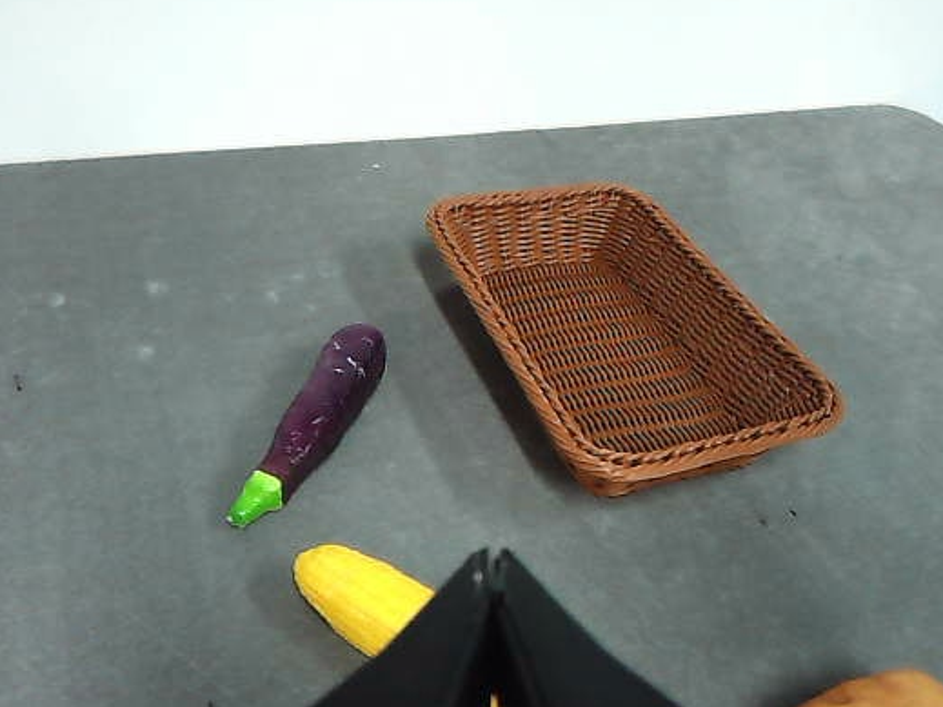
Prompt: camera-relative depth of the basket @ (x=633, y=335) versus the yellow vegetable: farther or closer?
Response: farther

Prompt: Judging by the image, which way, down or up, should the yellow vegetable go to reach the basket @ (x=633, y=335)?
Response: up

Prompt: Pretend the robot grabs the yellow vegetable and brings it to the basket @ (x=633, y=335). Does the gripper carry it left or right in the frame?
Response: right

